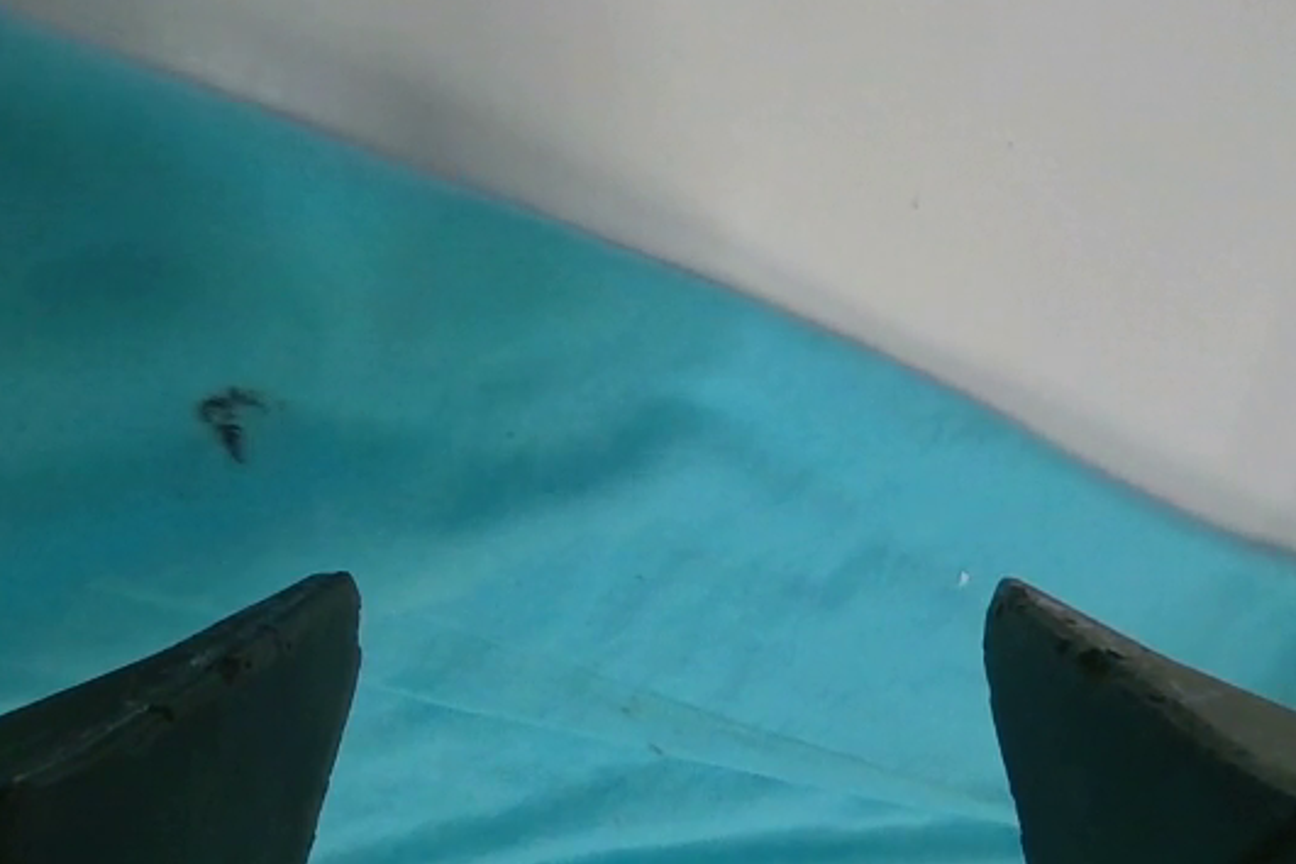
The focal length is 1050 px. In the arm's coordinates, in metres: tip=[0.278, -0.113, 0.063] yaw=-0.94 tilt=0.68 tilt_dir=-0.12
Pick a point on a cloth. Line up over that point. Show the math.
Cloth: pixel (106, 357)
Where the gripper would land: (524, 470)
Error right in the image ≈ -0.063 m
Error up in the image ≈ 0.030 m
Image right, in the arm's axes = (cos(yaw), sin(yaw)) = (cos(-0.94), sin(-0.94)) = (0.590, -0.808)
Image up, in the arm's axes = (-sin(yaw), cos(yaw)) = (0.808, 0.590)
Move = error right × image right + error up × image up = -0.063 × (0.590, -0.808) + 0.030 × (0.808, 0.590) = (-0.013, 0.069) m
Goal = tip + move = (0.278, -0.113) + (-0.013, 0.069) = (0.265, -0.044) m
Length of the move = √((-0.013)² + 0.069²) = 0.070 m
Lined up before the move (within 0.02 m)? 0.070 ≥ 0.02, so no
